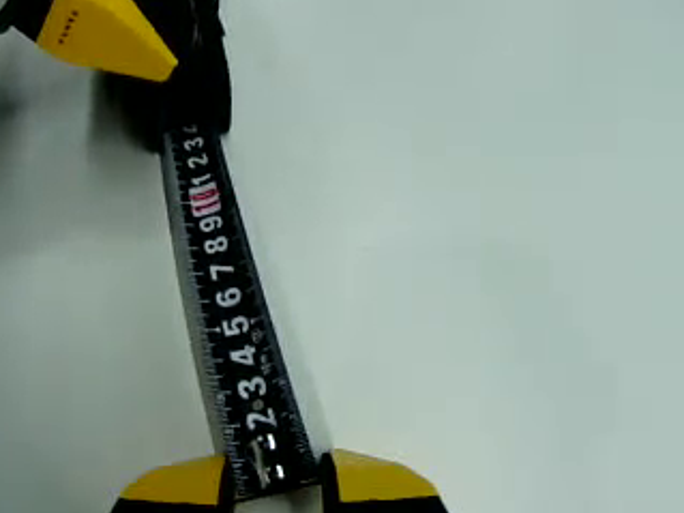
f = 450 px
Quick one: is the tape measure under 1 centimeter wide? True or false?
false
